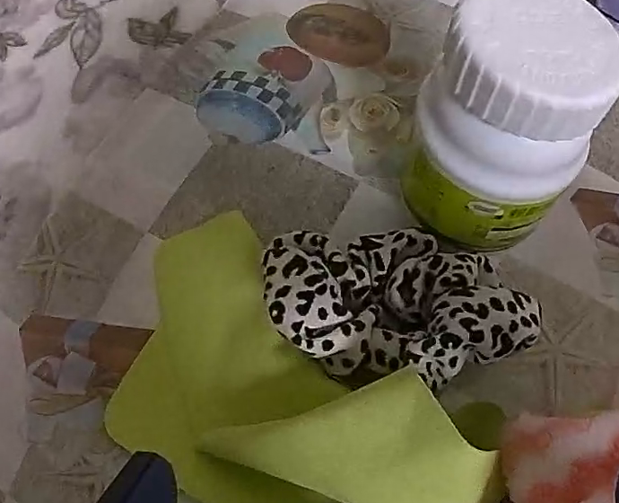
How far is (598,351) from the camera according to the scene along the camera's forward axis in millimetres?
195

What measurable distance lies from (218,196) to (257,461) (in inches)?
4.36

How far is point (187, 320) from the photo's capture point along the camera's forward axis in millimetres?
204

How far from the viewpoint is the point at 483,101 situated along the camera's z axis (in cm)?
13.2

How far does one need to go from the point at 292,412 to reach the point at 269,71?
15.7cm

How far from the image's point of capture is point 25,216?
22.8 centimetres

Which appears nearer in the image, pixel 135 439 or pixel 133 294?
pixel 135 439

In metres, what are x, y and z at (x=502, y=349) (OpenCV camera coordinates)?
(0.058, 0.029, 0.157)

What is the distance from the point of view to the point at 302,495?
6.87 inches

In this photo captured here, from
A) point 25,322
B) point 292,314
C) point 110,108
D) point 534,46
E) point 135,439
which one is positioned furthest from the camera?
point 110,108

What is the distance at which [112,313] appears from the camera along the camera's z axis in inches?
8.21

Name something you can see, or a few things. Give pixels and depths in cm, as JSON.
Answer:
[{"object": "white-capped bottle", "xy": [512, 127], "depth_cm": 13.4}, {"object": "spotted scrunchie", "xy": [396, 307], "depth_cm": 17.9}, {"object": "green cloth", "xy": [306, 433], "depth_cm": 14.9}]

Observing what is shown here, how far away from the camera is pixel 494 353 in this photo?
15.8 centimetres

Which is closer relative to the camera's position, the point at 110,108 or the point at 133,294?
the point at 133,294

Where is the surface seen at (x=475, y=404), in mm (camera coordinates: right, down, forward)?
(60, 56, 189)

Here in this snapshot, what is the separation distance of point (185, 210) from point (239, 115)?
0.051 meters

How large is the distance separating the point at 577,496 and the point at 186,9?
0.928 feet

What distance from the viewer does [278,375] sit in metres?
0.190
